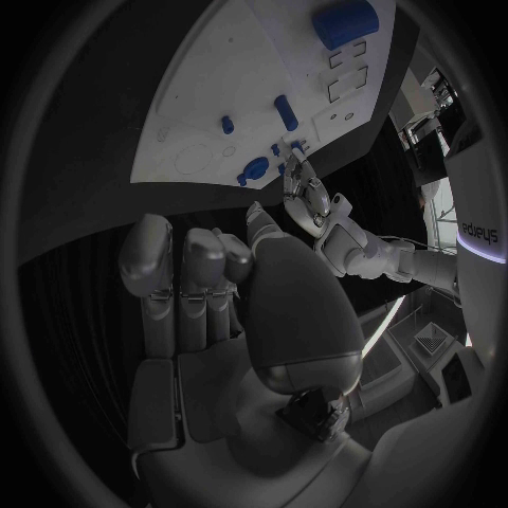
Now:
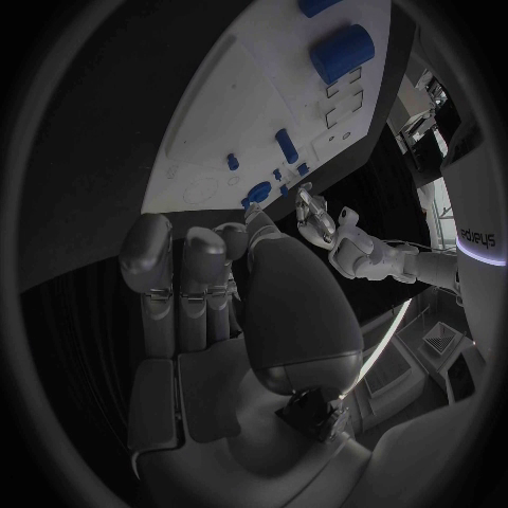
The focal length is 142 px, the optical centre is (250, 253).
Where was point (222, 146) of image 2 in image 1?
[217, 107]
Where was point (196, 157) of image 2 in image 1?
[188, 116]
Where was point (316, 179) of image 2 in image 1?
[316, 162]
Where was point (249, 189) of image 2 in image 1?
[245, 164]
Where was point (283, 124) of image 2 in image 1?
[283, 89]
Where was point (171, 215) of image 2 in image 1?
[163, 186]
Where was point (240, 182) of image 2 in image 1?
[236, 154]
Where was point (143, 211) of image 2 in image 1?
[133, 179]
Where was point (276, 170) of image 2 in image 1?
[275, 145]
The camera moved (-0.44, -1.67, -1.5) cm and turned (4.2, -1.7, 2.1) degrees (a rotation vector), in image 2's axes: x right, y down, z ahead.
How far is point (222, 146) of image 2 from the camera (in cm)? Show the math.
Same point in image 1: (217, 107)
Lens distortion: too large to triangulate
Depth by eye ≈ 14.2 cm
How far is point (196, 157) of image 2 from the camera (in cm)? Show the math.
Same point in image 1: (188, 116)
Lens distortion: too large to triangulate
Depth by eye ≈ 13.5 cm
